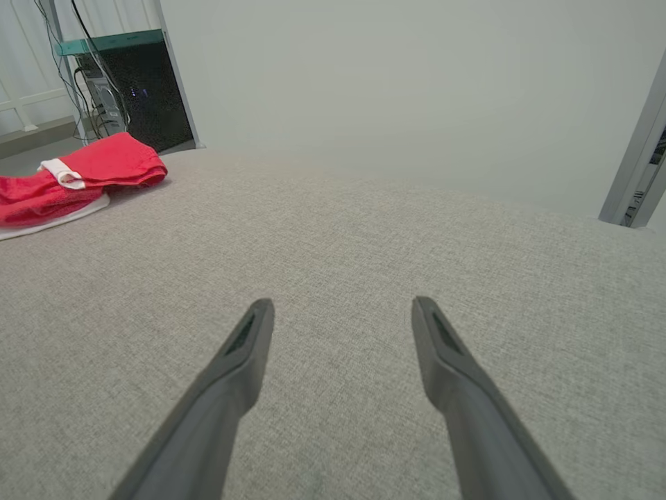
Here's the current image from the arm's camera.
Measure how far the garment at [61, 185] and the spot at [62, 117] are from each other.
approximately 199.1 centimeters
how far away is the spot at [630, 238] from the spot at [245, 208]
approximately 30.9 centimeters
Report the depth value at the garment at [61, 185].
approximately 32.7 centimeters
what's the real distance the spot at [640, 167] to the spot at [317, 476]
approximately 55.3 centimeters
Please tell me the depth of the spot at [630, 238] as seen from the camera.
approximately 24.4 centimeters
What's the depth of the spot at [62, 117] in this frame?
approximately 179.6 centimeters
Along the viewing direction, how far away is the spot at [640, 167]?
approximately 43.8 centimeters
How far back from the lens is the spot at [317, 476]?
approximately 12.7 centimeters
